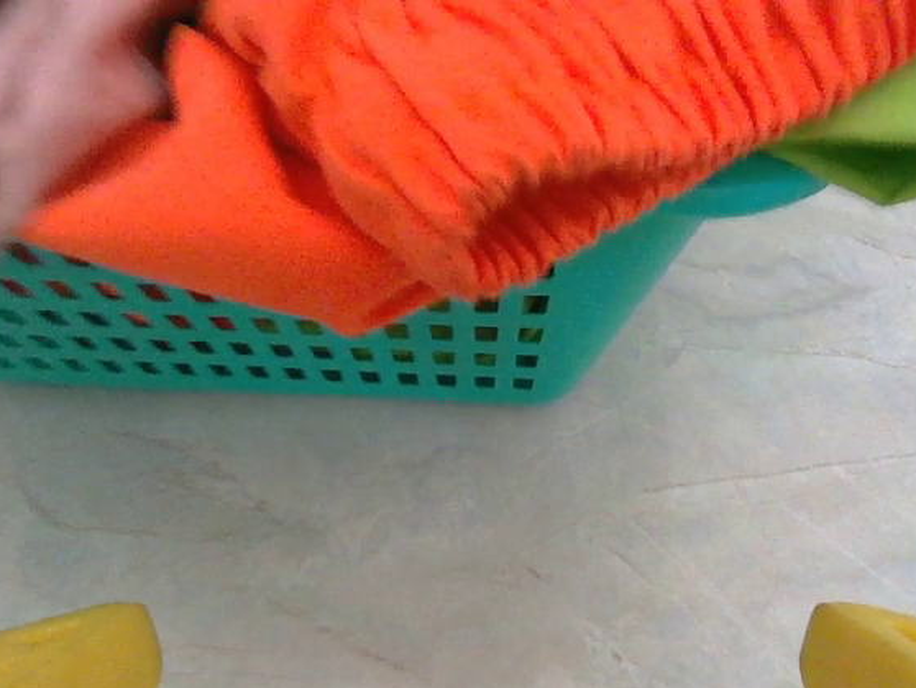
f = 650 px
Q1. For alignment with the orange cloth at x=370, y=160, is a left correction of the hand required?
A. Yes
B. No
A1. A

